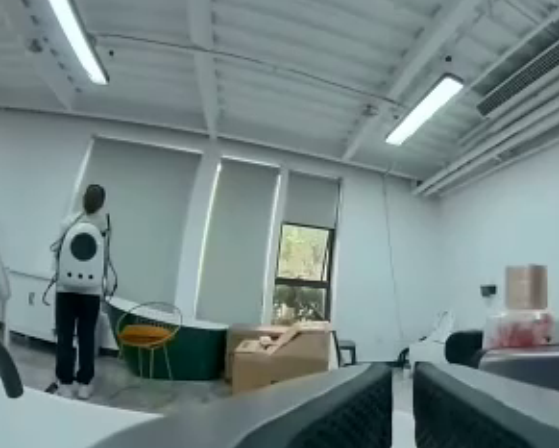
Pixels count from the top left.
Tell me how far into the scene the surface at (x=162, y=252) sits, measured from the camera. 3.83 m
Depth check: is the surface at (x=335, y=350) in front of the surface at (x=315, y=141) from the camera's point of view? Reply YES or NO. YES
Can you estimate how far the surface at (x=337, y=50) is from the surface at (x=164, y=106)? 2.47 m
Can you tell how far the surface at (x=385, y=300) is from the camera? 3.78 m
What's the distance to the surface at (x=465, y=266) from the camera position? 3.22 m
